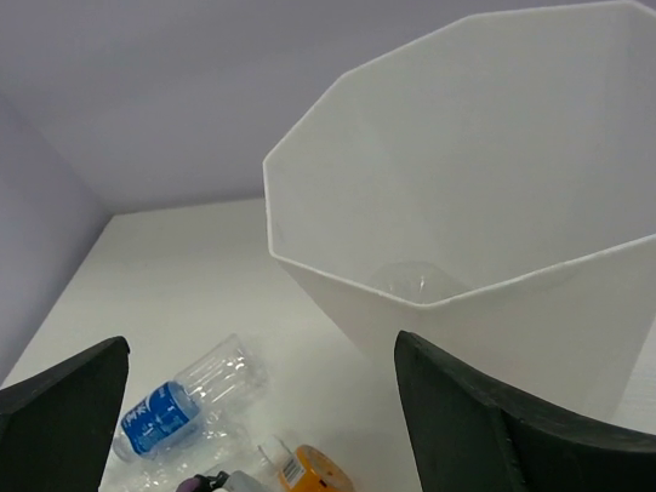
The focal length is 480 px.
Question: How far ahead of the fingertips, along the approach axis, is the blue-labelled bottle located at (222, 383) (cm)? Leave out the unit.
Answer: 18.1

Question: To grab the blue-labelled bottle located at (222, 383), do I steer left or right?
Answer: left

